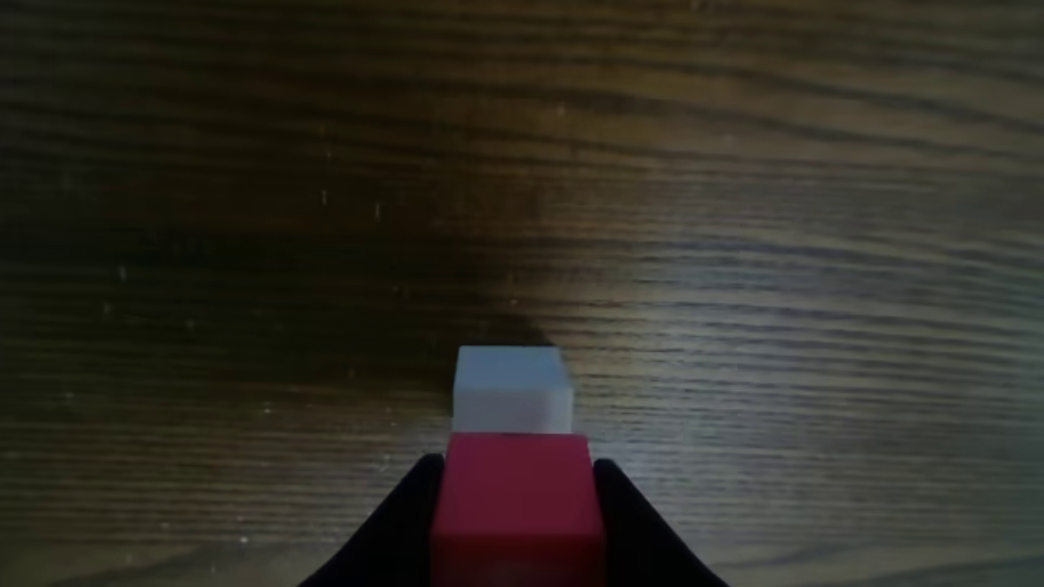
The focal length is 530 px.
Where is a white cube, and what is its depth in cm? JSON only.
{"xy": [513, 392], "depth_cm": 11.5}
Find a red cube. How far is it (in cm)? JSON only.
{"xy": [513, 499], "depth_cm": 8.3}
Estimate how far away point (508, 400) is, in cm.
11.4
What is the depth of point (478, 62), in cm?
12.2
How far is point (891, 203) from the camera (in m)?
0.135
